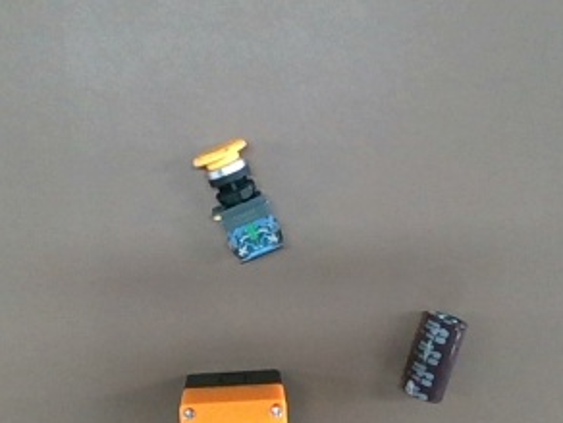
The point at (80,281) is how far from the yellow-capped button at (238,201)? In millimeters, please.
133mm

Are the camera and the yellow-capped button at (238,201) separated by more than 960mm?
nope

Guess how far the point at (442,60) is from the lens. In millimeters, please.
535mm

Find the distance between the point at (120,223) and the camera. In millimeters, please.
537mm

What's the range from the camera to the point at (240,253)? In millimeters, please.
518mm

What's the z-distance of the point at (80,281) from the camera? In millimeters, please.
540mm

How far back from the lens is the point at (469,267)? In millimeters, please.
555mm

